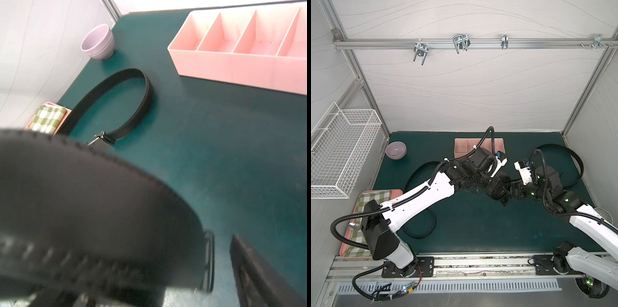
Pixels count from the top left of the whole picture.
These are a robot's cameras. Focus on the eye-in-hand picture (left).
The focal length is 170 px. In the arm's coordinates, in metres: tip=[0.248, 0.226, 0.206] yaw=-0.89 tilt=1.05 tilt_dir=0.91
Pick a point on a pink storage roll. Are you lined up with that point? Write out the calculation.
Pink storage roll: pixel (261, 73)
Spot straight below the gripper: (215, 257)
Error right in the image ~ 0.126 m
Error up in the image ~ 0.267 m
Image right, in the arm's axes = (cos(yaw), sin(yaw)) = (cos(-0.89), sin(-0.89)) = (0.629, -0.777)
Image up, in the arm's axes = (-sin(yaw), cos(yaw)) = (0.777, 0.629)
Move = error right * image right + error up * image up = 0.126 * (0.629, -0.777) + 0.267 * (0.777, 0.629) = (0.287, 0.070) m
New position = tip + move = (0.248, 0.226) + (0.287, 0.070) = (0.535, 0.296) m
Distance to move = sqrt(0.287**2 + 0.070**2) = 0.295 m
Lined up (within 0.02 m)? 0.295 >= 0.02, so no
